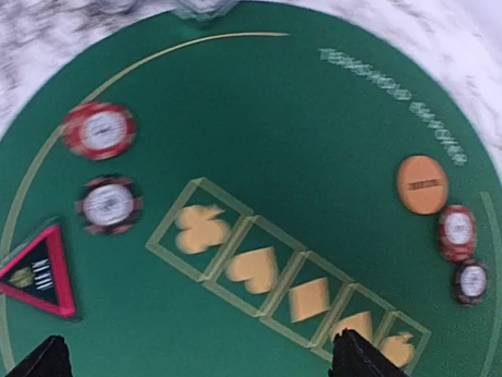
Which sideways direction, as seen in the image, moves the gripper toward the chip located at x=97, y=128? Left
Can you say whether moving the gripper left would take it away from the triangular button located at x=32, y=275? No
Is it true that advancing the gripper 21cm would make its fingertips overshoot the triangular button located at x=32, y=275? Yes
